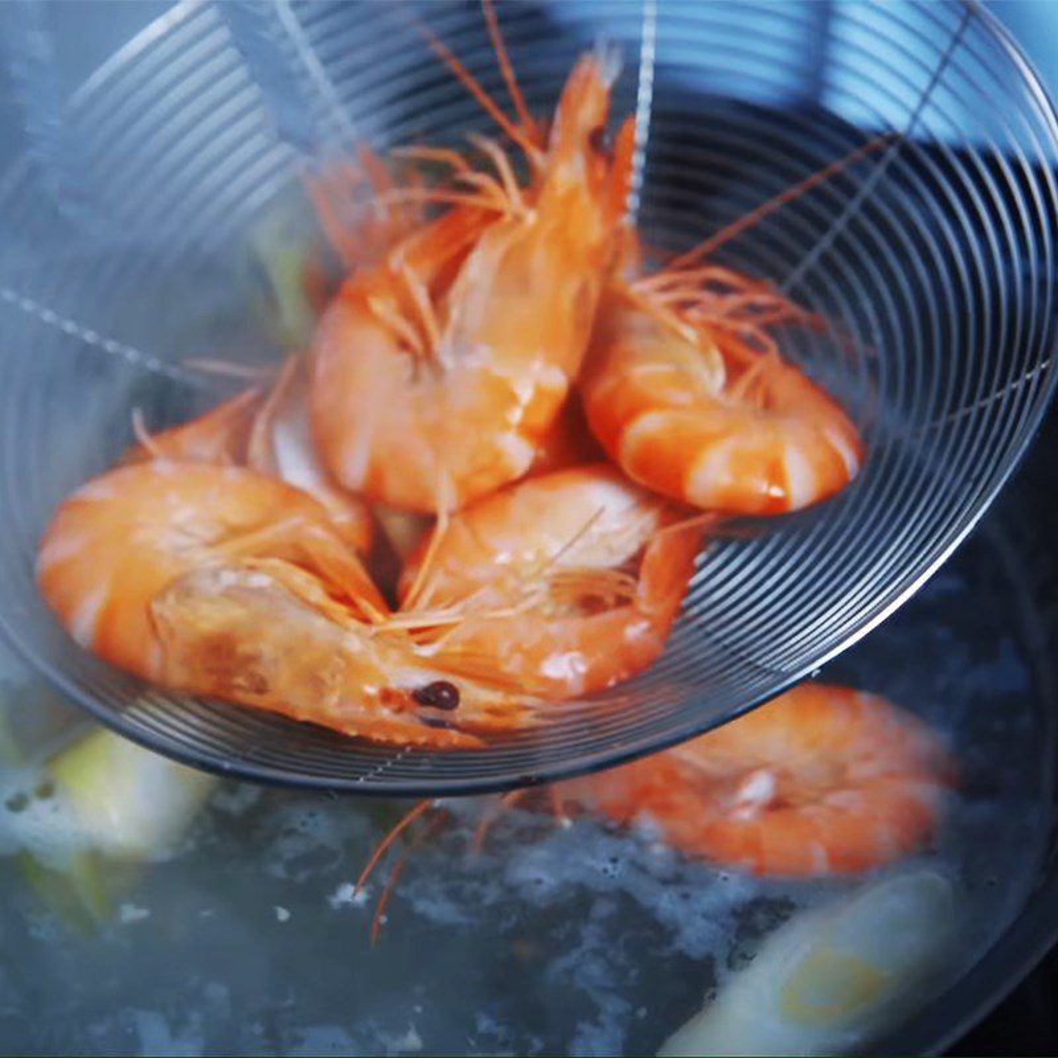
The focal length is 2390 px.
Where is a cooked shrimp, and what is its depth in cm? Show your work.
Position in the image: (475, 314)
Endpoints: (368, 496), (614, 72)
Size in pixels = √((614 − 368)² + (496 − 72)²) = 490 px
Physical size ≈ 9.0 cm
Depth = focal length × physical size / size in pixels = 2390 × 9.0 / 490 = 43.9 cm
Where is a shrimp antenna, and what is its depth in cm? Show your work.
Position in the image: (778, 201)
Endpoints: (667, 267), (897, 132)
Size in pixels = √((897 − 667)² + (267 − 132)²) = 267 px
Physical size ≈ 5.2 cm
Depth = focal length × physical size / size in pixels = 2390 × 5.2 / 267 = 46.5 cm
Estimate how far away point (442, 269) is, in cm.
45.8
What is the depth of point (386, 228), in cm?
46.8
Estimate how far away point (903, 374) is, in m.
0.443
